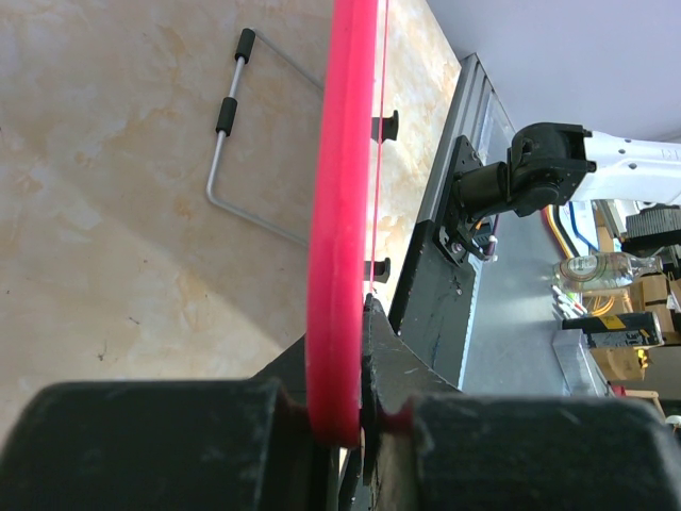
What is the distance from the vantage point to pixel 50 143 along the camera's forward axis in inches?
8.21

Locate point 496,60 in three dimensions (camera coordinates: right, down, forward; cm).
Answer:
(25.8, -33.6, 70.7)

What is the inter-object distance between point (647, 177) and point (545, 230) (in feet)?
1.370

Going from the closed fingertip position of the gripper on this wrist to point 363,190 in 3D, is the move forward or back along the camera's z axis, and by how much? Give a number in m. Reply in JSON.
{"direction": "back", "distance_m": 0.090}

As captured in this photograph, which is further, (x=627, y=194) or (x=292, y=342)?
(x=627, y=194)

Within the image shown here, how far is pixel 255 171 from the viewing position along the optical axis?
306 mm

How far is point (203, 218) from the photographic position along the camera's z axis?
10.49 inches

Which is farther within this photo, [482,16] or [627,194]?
[482,16]

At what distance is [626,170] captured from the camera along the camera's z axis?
16.52 inches

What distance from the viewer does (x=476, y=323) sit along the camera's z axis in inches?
20.38

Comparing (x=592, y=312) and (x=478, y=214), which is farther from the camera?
(x=592, y=312)

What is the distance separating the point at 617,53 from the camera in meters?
0.658

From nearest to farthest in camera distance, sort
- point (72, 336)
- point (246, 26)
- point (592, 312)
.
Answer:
point (72, 336) → point (246, 26) → point (592, 312)

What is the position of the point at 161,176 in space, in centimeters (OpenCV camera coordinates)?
(-11.2, -4.8, 25.0)

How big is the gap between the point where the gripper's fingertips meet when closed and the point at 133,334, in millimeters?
138

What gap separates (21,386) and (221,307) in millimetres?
108

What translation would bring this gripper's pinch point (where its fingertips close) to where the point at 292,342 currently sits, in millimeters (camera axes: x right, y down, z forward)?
(-40, 43, 152)

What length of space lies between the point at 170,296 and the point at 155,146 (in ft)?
0.300

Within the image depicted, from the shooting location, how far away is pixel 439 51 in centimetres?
61.0

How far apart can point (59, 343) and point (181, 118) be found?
15.2 cm

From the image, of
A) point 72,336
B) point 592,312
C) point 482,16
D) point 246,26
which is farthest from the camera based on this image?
point 592,312

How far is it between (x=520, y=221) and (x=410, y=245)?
0.366m

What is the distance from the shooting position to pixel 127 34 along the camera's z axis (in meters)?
0.249

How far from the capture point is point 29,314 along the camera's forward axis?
0.190 meters

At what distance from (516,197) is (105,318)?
411mm

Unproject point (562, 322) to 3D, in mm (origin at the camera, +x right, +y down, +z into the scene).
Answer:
(410, 125, 782)

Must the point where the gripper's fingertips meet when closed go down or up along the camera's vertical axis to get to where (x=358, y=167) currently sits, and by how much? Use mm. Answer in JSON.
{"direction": "up", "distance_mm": 32}
